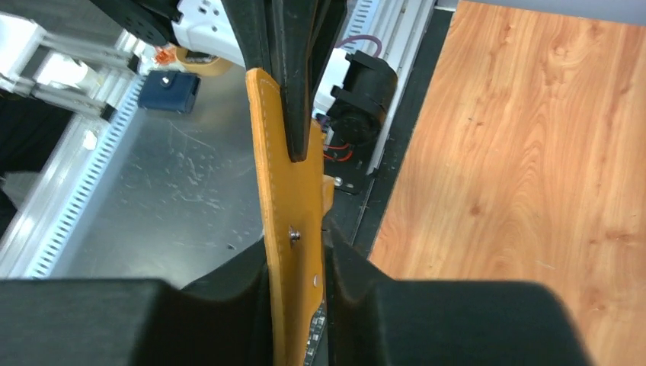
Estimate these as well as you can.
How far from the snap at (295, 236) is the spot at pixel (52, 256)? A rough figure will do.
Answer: 645 mm
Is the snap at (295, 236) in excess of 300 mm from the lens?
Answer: nope
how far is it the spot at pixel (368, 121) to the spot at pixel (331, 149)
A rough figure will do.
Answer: 126 mm
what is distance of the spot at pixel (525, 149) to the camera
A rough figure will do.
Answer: 460 mm
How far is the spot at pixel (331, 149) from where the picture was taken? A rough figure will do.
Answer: 508 mm
